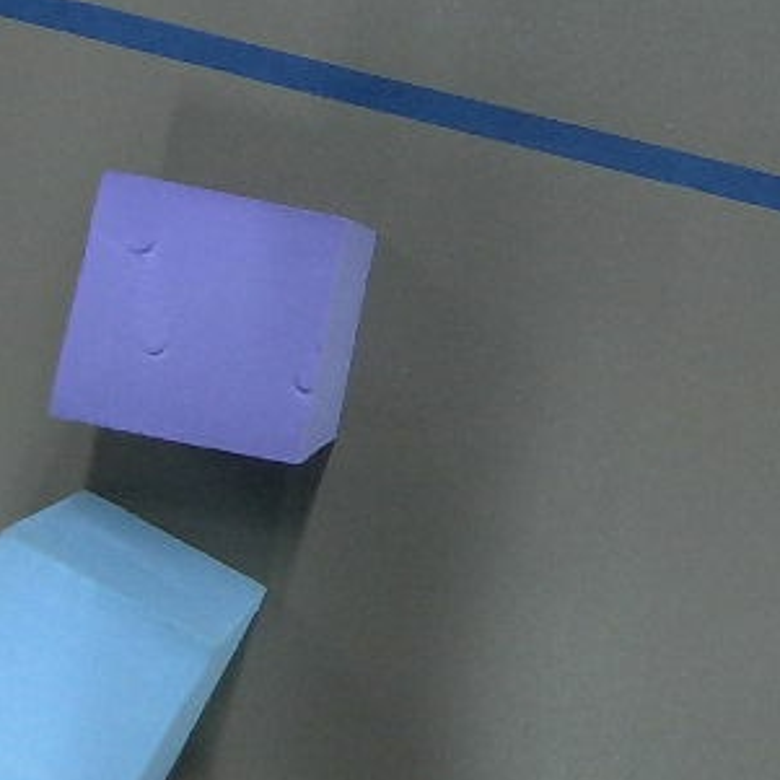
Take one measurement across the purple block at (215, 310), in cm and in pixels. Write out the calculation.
Actual size ≈ 6.0 cm
Endpoints: (187, 444), (239, 197)
Apparent size = sqrt((239 - 187)^2 + (444 - 197)^2) = 252 px
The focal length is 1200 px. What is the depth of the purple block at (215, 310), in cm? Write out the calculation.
Depth = focal length * actual size / apparent size = 1200 * 6.0 / 252 = 28.6 cm
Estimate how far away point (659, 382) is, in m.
0.348
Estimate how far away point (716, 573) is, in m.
0.345
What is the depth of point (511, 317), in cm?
34.8
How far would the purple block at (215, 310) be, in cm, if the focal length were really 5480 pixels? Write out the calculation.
Depth = focal length * actual size / apparent size = 5480 * 6.0 / 252 = 130.5 cm
